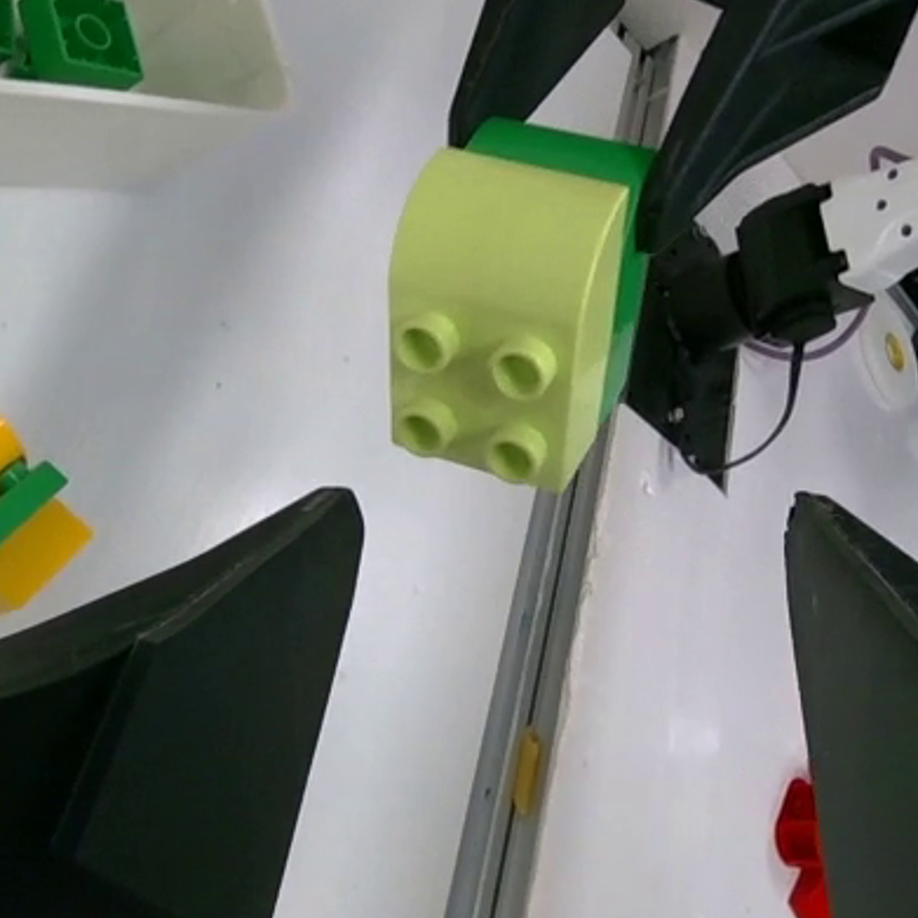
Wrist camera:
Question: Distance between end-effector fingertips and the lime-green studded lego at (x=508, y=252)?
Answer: It's 43 millimetres.

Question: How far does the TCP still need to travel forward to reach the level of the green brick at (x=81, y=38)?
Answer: Around 231 millimetres to go.

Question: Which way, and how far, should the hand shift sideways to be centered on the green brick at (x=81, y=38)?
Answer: It comes to 182 millimetres to the left.

